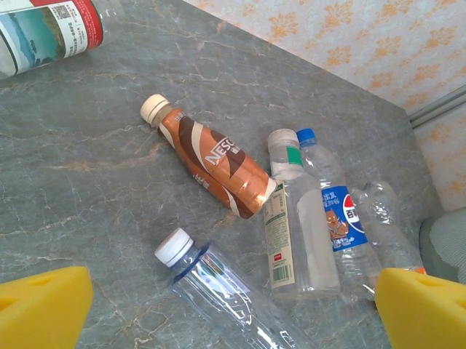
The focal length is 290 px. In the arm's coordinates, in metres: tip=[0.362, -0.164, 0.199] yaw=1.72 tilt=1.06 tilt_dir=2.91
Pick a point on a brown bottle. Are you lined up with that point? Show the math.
Brown bottle: at (219, 165)
Going straight down, the gripper lands at: (111, 308)
Offset right in the picture: about 0.067 m
Offset up in the picture: about 0.129 m
Picture right, in the arm's axes = (cos(yaw), sin(yaw)) = (cos(1.72), sin(1.72)) = (-0.149, 0.989)
Picture up, in the arm's axes = (-sin(yaw), cos(yaw)) = (-0.989, -0.149)
Move = offset right * picture right + offset up * picture up = 0.067 * (-0.149, 0.989) + 0.129 * (-0.989, -0.149) = (-0.138, 0.047) m
Target = tip + move = (0.362, -0.164) + (-0.138, 0.047) = (0.224, -0.117) m
Distance to move = sqrt((-0.138)^2 + 0.047^2) = 0.146 m
Lined up (within 0.02 m)? 0.146 >= 0.02, so no
